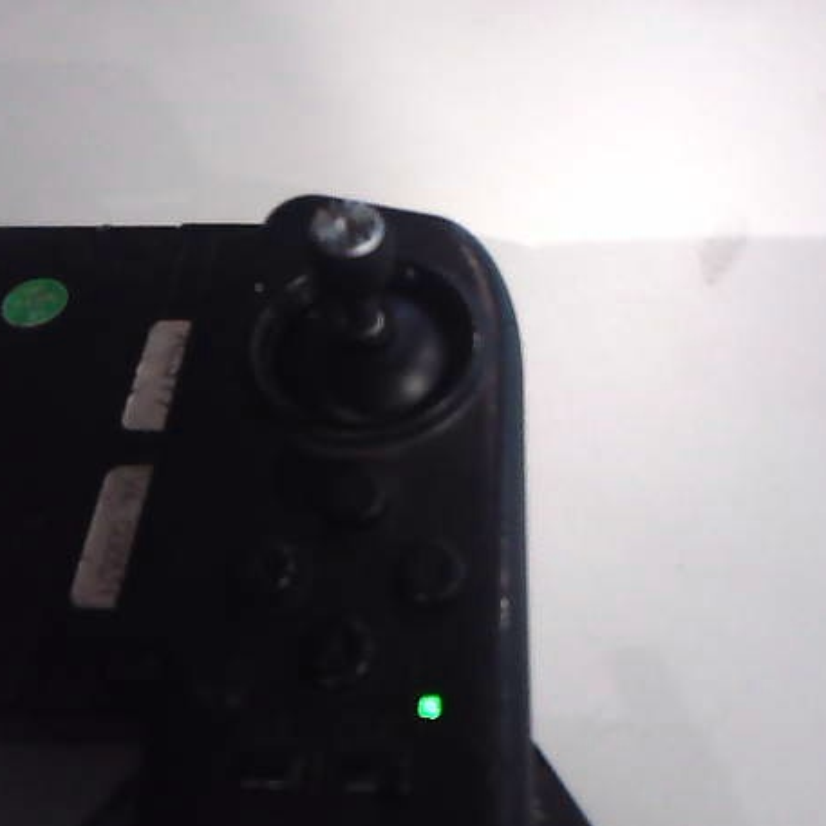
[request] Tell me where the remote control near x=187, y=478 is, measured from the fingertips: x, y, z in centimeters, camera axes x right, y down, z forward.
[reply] (-2.1, -3.1, 0.7)
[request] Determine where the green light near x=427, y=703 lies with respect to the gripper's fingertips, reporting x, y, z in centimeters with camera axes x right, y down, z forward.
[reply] (0.9, -1.0, -1.3)
